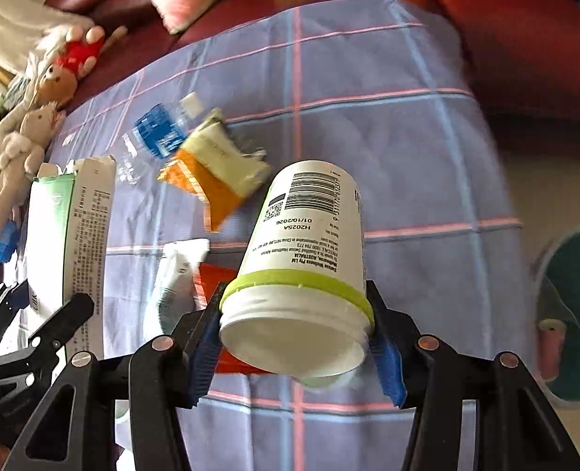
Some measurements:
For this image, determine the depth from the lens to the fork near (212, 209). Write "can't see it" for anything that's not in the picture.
can't see it

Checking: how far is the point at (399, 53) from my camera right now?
11.7 inches, roughly.

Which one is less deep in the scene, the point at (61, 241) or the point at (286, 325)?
The nearer one is the point at (286, 325).

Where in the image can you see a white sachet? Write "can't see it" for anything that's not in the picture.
(175, 285)

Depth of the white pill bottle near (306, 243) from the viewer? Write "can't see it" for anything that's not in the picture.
About 3.7 inches from the camera.

